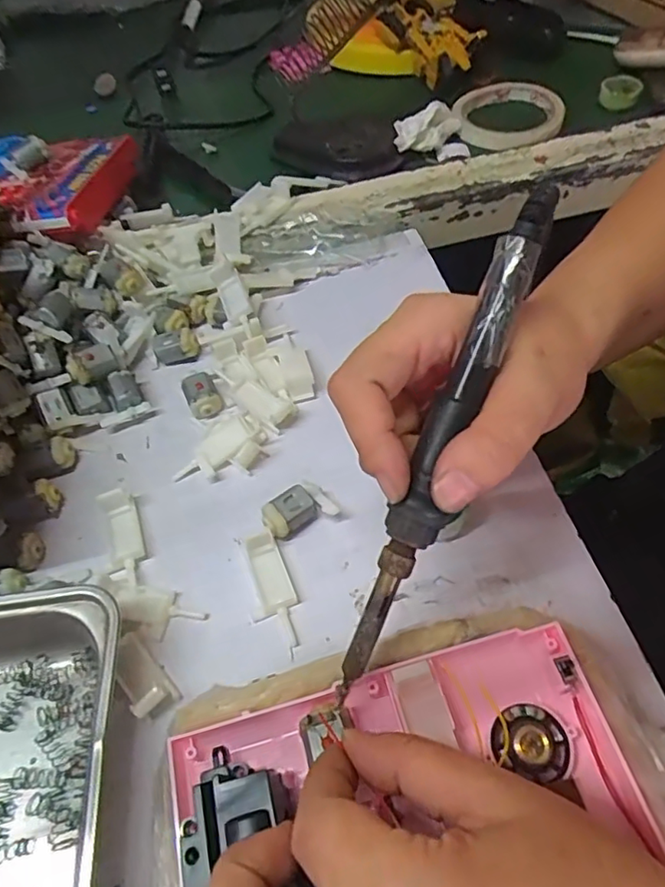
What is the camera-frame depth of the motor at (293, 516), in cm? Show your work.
Opposite edges: (266, 528), (312, 497)
Physical size parallel to the image plane ≈ 3.0 cm
Apparent size = √((312 − 266)² + (528 − 497)²) = 55 px
Focal length ≈ 580 px
Distance = focal length × physical size ÷ apparent size = 580 × 3.0 ÷ 55 = 31.6 cm
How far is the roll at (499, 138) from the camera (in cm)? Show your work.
Opposite edges: (459, 125), (565, 105)
Physical size parallel to the image plane ≈ 9.5 cm
Apparent size = √((565 − 459)² + (125 − 105)²) = 108 px
Distance = focal length × physical size ÷ apparent size = 580 × 9.5 ÷ 108 = 51.0 cm
